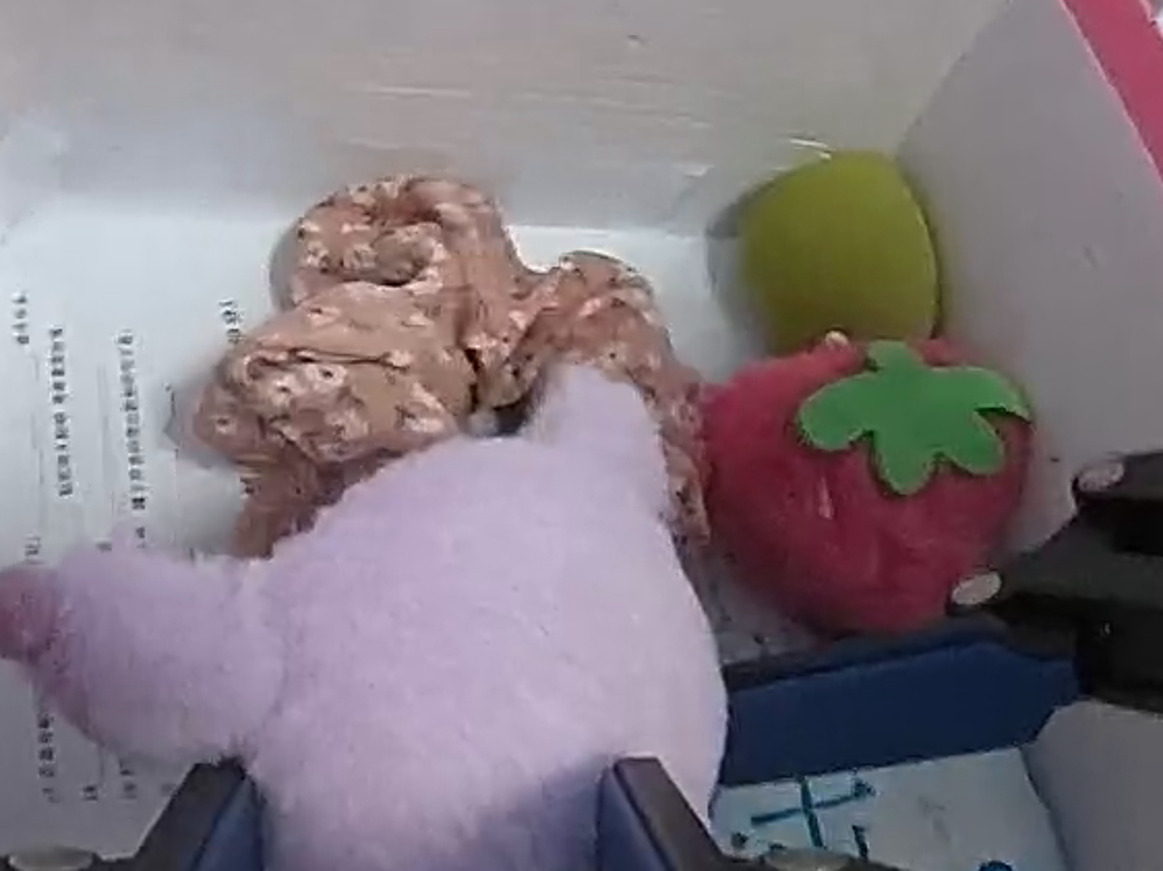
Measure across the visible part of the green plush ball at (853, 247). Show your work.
Real span: about 4.3 cm
Opposite edges: (732, 264), (935, 237)
Span in pixels = sqrt((935 - 732)^2 + (264 - 237)^2) = 205 px
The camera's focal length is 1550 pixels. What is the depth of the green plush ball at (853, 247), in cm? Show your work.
Distance from the camera = focal length * real span / span in pixels = 1550 * 4.3 / 205 = 32.5 cm
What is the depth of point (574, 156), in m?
0.30
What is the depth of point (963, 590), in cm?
19.5
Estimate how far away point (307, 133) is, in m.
0.29
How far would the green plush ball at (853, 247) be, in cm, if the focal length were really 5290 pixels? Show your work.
Distance from the camera = focal length * real span / span in pixels = 5290 * 4.3 / 205 = 111.0 cm
